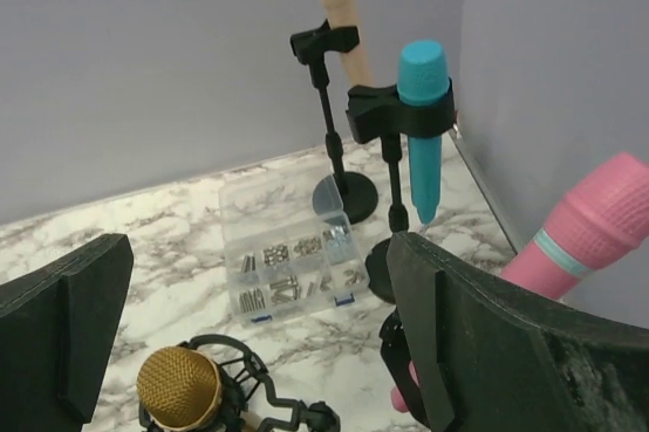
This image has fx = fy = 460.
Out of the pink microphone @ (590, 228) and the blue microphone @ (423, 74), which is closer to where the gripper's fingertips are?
pink microphone
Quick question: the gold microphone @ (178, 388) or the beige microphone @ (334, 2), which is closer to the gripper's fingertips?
gold microphone
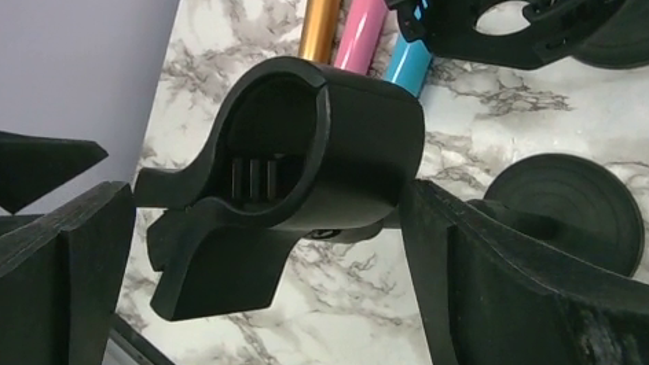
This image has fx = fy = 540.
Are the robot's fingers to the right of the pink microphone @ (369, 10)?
nope
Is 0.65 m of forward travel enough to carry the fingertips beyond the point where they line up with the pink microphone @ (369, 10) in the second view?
yep
